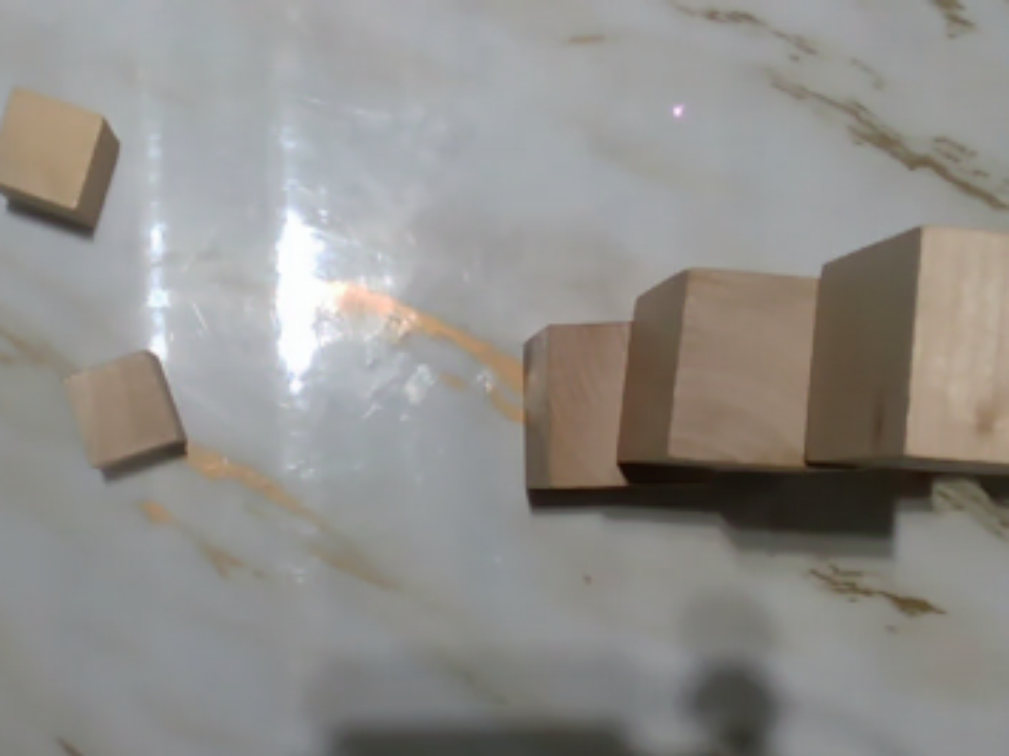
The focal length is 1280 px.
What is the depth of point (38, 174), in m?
0.395
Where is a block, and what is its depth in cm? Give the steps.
Position in the image: (970, 365)
Edges: (965, 471), (979, 230)
Apparent size = √((979 - 965)² + (471 - 230)²) = 241 px
Real size ≈ 5.2 cm
Depth = focal length × real size / apparent size = 1280 × 5.2 / 241 = 27.6 cm
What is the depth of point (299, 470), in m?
0.427
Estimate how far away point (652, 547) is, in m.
0.426
